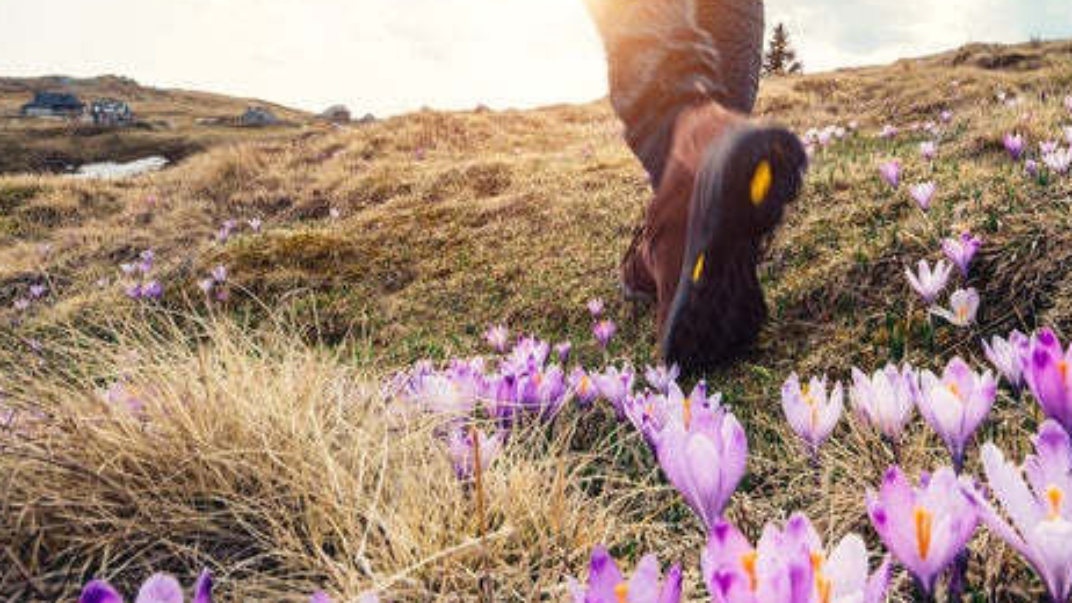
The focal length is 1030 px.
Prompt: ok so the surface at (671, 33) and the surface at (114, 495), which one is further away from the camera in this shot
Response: the surface at (671, 33)

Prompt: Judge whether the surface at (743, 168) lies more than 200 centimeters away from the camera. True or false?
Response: false

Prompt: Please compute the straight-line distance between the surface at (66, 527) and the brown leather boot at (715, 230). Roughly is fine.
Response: about 60 centimeters

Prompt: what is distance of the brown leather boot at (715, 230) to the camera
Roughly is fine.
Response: about 100 centimeters

